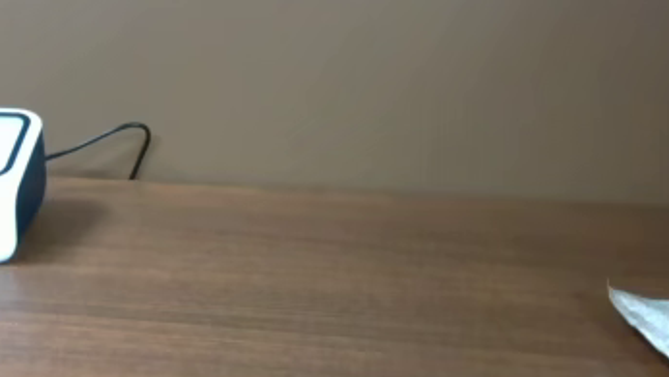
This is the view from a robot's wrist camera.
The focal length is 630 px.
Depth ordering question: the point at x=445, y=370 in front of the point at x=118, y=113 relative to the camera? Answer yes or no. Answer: yes
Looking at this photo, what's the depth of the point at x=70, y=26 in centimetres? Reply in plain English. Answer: Approximately 56.0 cm.
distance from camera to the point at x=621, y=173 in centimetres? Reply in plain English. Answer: 66.9 cm, roughly.
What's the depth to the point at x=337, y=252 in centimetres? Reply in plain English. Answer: Depth: 52.5 cm.
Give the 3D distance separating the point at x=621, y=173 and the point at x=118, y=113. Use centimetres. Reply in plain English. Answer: approx 50.8 cm
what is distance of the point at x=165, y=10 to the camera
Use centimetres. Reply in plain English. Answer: Close to 56.4 cm.
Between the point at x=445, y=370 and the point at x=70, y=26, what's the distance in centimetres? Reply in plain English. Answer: Best guess: 44.0 cm.
